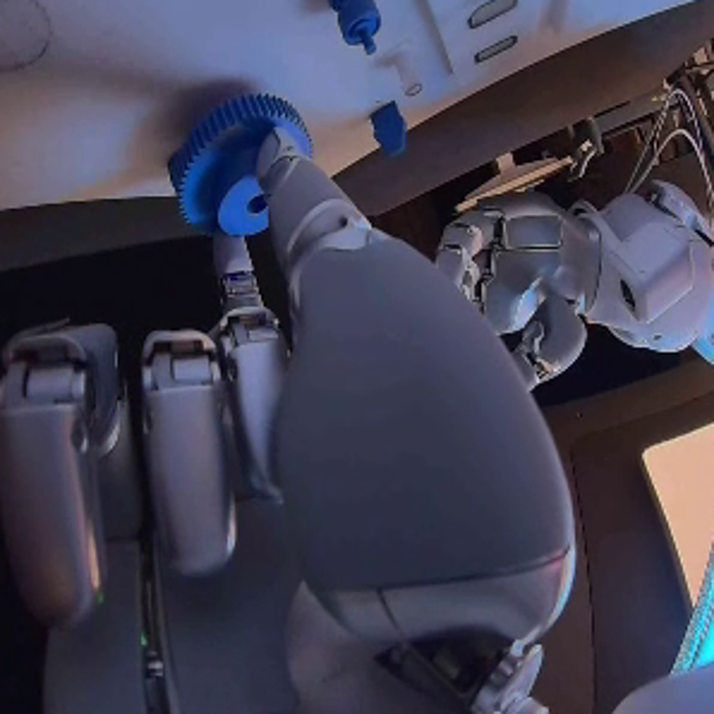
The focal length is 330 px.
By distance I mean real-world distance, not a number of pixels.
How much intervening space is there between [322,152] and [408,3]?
0.125 meters

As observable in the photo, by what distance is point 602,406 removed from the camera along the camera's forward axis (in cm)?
233.2

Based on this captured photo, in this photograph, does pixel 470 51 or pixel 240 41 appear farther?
pixel 470 51

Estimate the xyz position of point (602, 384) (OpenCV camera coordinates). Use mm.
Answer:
(2174, 264, 2439)

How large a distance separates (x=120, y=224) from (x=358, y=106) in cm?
16.4

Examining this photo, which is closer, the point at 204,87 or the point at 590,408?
the point at 204,87

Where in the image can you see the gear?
(240, 161)

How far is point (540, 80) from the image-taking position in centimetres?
20.6

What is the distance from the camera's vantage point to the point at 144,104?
8.2cm

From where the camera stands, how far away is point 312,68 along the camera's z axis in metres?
0.110

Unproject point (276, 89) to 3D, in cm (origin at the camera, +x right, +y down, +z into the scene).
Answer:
(-3.3, -9.1, 11.5)

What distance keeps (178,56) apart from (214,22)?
0.016 meters

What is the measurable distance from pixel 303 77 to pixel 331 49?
18 mm

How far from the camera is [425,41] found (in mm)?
118

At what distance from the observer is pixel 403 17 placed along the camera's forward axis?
0.321ft

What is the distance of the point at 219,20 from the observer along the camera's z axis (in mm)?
66

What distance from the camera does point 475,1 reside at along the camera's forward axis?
0.291 feet

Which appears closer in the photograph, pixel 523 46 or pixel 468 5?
pixel 468 5
